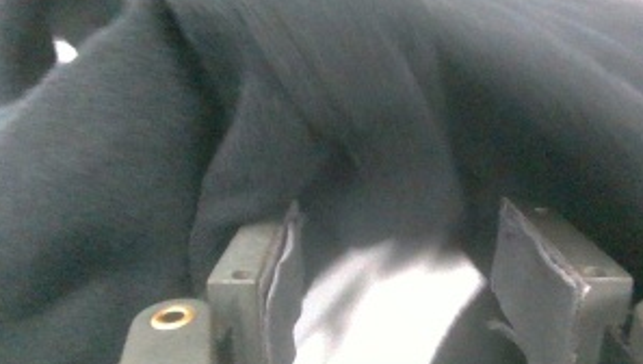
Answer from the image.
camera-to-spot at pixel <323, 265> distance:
10.4 centimeters
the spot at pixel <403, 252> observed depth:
9.9 centimeters
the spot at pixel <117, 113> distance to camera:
8.5 centimeters
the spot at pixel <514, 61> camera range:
8.0 centimeters
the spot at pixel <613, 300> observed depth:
6.5 centimeters
